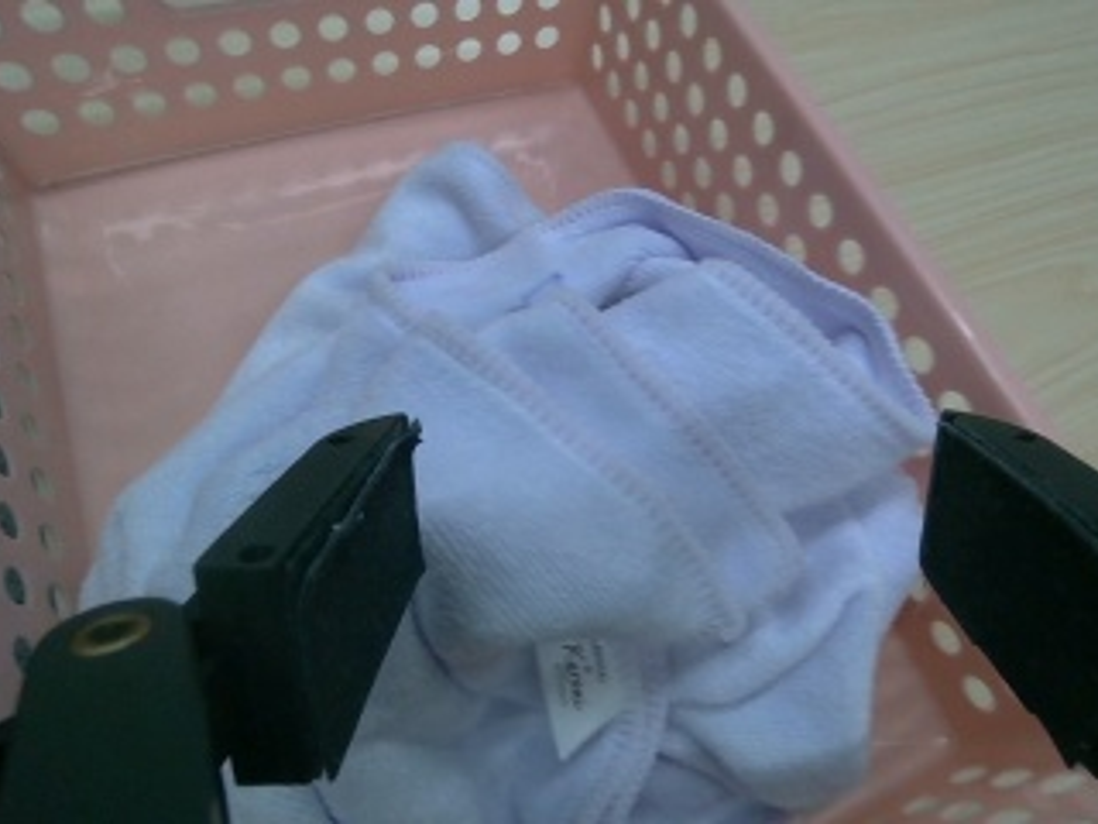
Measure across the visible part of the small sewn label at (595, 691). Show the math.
Physical size ≈ 1.8 cm
Edges: (548, 701), (636, 684)
Size in pixels = √((636 − 548)² + (701 − 684)²) = 90 px
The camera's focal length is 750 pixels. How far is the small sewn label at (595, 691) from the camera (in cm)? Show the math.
Distance = focal length × physical size / size in pixels = 750 × 1.8 / 90 = 15.0 cm
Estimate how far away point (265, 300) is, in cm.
23.2
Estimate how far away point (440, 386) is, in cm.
14.2
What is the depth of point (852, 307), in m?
0.177
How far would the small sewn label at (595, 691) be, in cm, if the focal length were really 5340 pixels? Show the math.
Distance = focal length × physical size / size in pixels = 5340 × 1.8 / 90 = 106.8 cm
